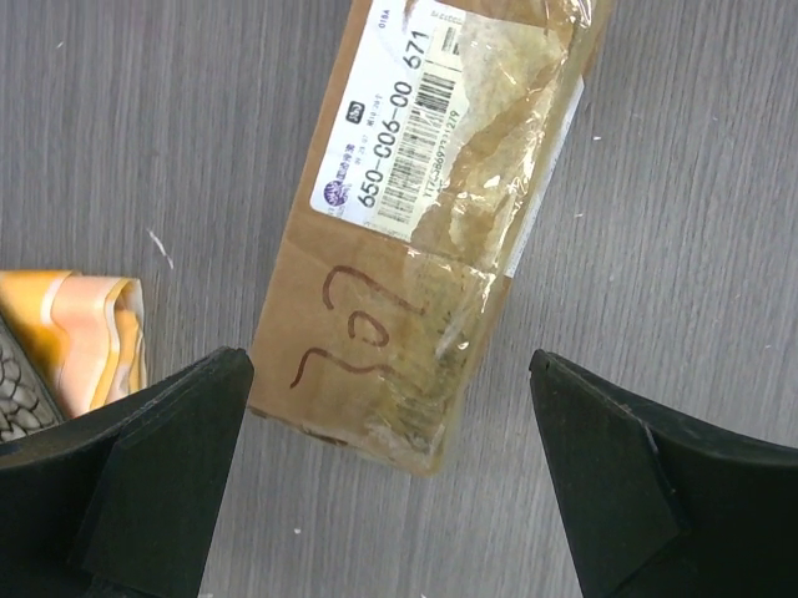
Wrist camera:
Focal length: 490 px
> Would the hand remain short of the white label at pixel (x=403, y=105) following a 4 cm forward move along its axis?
Yes.
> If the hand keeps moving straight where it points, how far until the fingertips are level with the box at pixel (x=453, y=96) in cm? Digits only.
6.6
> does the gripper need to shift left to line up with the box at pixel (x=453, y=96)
No.
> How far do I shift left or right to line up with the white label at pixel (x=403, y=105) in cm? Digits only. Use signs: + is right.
+0.5
